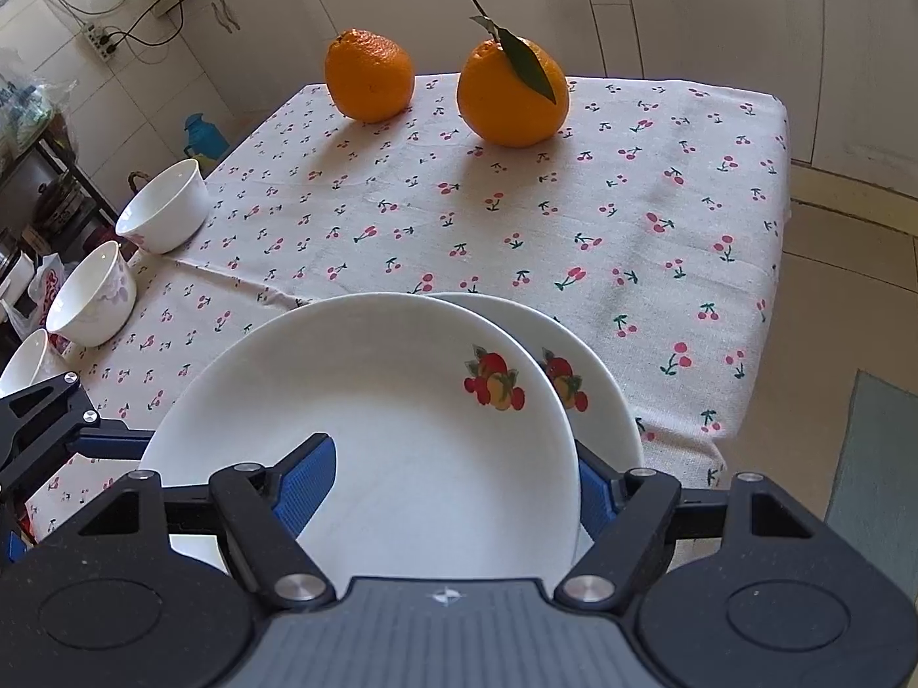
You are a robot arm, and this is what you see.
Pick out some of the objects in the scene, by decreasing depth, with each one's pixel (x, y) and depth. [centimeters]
- blue plastic bottle: [206, 144], 158.0 cm
- white bowl: [174, 205], 39.2 cm
- orange fruit: [369, 77], 38.9 cm
- white bowl: [98, 297], 34.8 cm
- orange fruit: [492, 100], 30.2 cm

